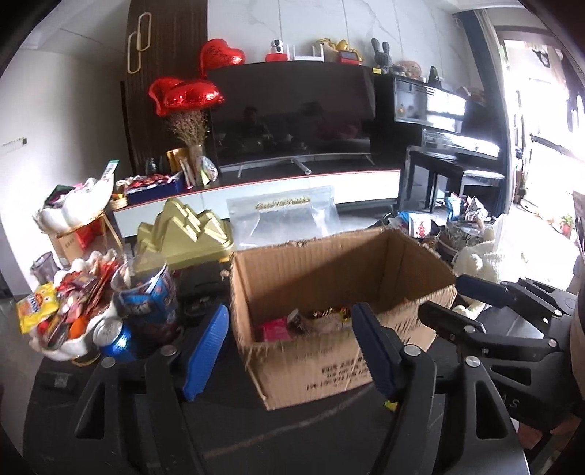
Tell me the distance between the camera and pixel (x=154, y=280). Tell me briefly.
The camera is separated from pixel (x=154, y=280) by 25.5cm.
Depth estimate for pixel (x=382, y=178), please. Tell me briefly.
Pixel (x=382, y=178) lies at roughly 134.0cm from the camera.
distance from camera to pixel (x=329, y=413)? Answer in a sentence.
Relative to the camera, pixel (x=329, y=413) sits at a depth of 22.1cm.
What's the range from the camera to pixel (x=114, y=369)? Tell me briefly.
The camera's distance to pixel (x=114, y=369) comes out to 6.1cm.
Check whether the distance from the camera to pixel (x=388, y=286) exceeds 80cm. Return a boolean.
False
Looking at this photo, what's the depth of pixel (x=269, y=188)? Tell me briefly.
In camera coordinates, pixel (x=269, y=188) has a depth of 125.5cm.
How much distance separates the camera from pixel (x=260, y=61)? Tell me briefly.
In camera coordinates, pixel (x=260, y=61) has a depth of 112.6cm.
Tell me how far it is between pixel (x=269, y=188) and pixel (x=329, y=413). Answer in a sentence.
The actual distance between pixel (x=269, y=188) and pixel (x=329, y=413) is close to 118.2cm.
